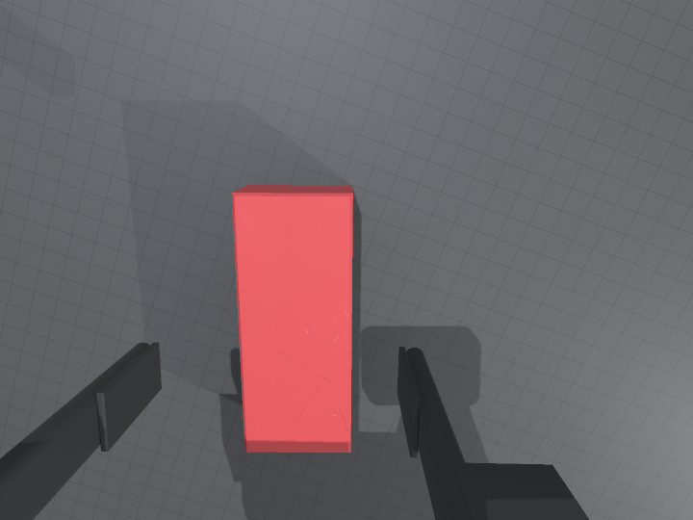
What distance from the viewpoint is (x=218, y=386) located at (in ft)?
0.731

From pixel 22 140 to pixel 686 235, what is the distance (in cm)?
27.5

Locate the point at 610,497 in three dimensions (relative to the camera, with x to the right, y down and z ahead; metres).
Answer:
(0.128, 0.115, 0.237)

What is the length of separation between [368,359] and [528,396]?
2.98 inches

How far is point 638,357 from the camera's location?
0.720ft

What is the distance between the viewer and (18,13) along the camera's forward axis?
0.185 m

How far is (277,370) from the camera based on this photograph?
0.188 meters

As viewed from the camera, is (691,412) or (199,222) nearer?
(199,222)

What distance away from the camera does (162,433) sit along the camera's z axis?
229 mm

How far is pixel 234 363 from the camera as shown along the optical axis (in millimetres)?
220

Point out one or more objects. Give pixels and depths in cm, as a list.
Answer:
- block (295, 316): 18.2 cm

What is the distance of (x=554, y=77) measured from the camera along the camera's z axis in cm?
19.1

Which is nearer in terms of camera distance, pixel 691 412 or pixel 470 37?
pixel 470 37

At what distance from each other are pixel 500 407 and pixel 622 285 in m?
0.076

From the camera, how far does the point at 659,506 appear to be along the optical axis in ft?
0.783

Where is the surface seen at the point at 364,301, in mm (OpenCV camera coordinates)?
(8, 18, 213)

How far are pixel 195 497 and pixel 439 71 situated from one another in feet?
0.728
